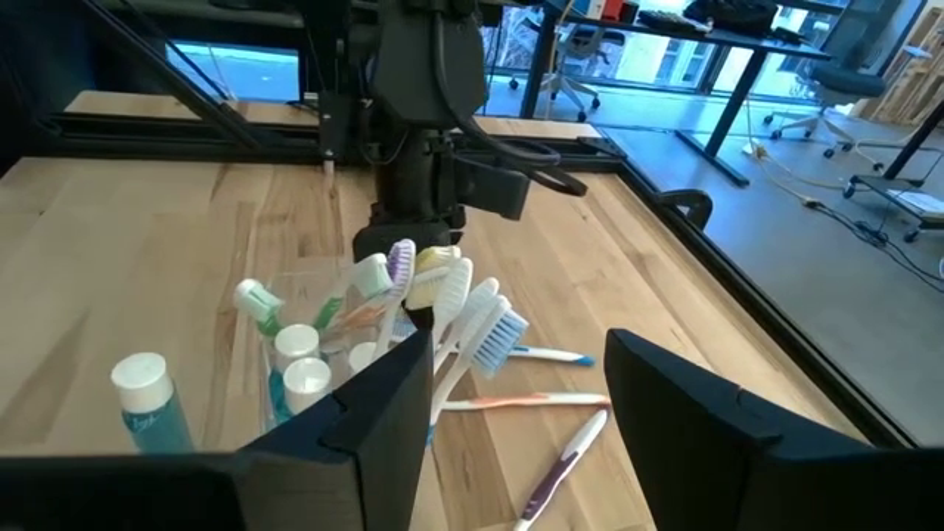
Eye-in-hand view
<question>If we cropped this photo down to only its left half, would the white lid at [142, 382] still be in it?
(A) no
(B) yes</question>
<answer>B</answer>
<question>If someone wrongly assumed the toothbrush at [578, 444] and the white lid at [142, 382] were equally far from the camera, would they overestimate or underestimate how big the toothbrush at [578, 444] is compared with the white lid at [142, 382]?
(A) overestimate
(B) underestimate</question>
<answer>B</answer>
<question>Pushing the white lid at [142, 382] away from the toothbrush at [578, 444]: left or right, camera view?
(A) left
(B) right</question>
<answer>A</answer>
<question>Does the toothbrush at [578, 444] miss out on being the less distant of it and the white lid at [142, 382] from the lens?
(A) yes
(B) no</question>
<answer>A</answer>
